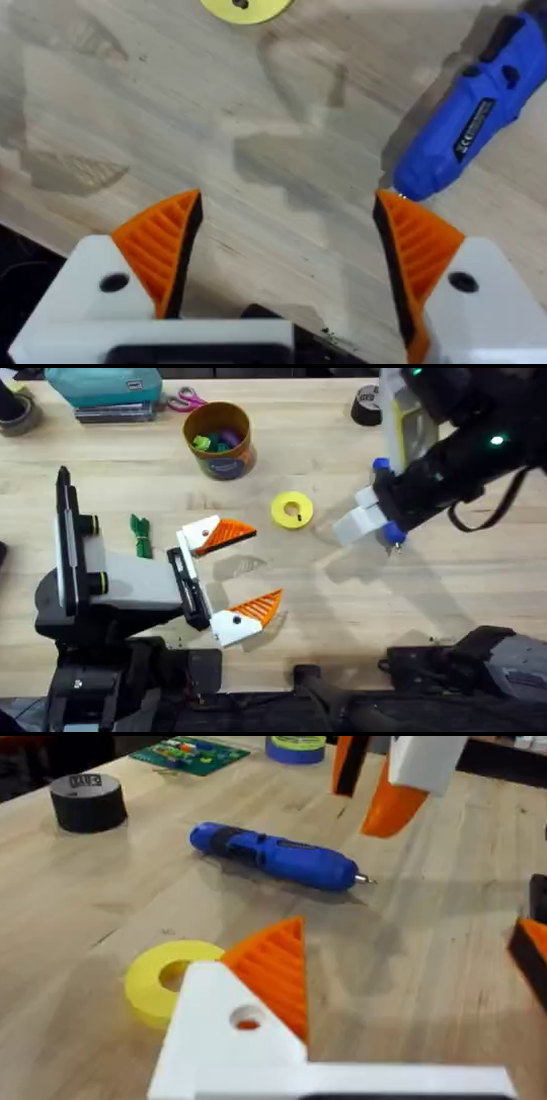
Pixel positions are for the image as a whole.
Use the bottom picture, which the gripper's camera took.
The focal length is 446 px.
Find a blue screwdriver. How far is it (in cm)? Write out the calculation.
Position in the image: (273, 856)
Edge pixels: (191, 835), (371, 880)
Span in the image = sqrt((371 - 191)^2 + (880 - 835)^2) = 186 px
True span: about 21.9 cm
Depth = focal length * true span / span in the image = 446 * 21.9 / 186 = 52.5 cm
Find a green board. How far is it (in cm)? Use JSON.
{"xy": [188, 754], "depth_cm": 82.6}
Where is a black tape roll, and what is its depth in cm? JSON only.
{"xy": [89, 801], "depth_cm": 55.0}
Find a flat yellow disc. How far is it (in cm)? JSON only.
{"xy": [167, 978], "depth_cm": 37.4}
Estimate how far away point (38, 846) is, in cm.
53.5
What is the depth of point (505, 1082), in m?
0.103
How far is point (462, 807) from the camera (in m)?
0.753
